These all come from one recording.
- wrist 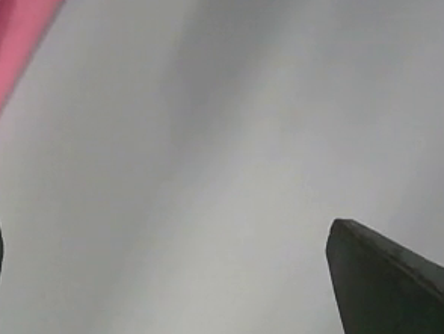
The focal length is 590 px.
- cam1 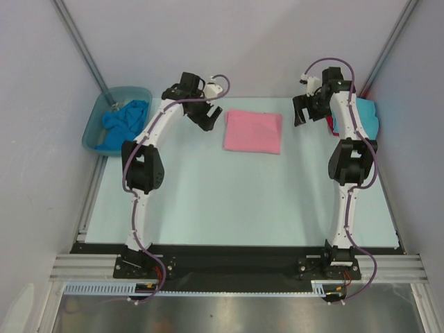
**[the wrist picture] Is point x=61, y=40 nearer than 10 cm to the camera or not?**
No.

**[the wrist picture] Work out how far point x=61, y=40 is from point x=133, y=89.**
3.6 cm.

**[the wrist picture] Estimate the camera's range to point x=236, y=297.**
27.1 cm.

